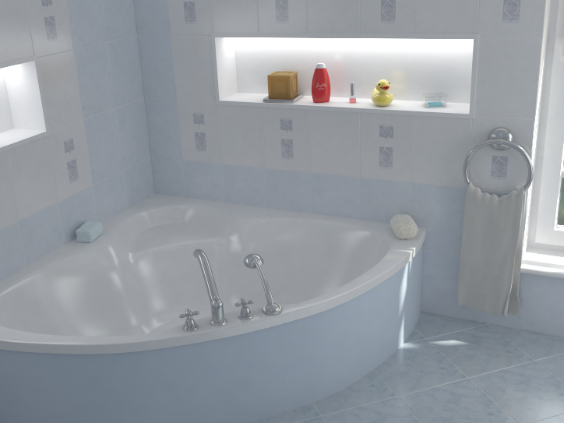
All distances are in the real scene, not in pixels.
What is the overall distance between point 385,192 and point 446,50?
2.31 feet

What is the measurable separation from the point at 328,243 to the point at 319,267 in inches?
5.0

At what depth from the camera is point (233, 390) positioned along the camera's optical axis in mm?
2620

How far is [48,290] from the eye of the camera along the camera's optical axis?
304 cm

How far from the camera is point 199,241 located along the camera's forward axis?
137 inches

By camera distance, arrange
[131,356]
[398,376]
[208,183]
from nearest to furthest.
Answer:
1. [131,356]
2. [398,376]
3. [208,183]

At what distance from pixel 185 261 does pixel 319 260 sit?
68 cm

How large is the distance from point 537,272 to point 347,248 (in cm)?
86

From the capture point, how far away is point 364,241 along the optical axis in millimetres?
3328

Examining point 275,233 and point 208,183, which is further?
point 208,183

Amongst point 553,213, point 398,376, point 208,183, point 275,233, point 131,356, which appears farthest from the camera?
point 208,183

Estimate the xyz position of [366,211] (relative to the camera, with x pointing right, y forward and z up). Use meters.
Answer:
(0.41, 3.40, 0.00)

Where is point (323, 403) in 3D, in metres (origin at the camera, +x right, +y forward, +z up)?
(0.17, 2.80, -0.78)

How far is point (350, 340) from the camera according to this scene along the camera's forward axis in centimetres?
283

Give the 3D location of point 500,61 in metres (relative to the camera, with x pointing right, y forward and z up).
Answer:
(0.90, 2.90, 0.62)

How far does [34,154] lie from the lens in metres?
3.03

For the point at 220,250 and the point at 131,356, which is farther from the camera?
the point at 220,250

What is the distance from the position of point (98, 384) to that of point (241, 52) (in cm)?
188

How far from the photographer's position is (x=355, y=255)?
335 centimetres

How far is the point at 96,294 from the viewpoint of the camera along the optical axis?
10.5 ft

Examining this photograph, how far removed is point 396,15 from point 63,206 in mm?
1750

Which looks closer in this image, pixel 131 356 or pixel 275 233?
pixel 131 356

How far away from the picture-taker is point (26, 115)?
309cm
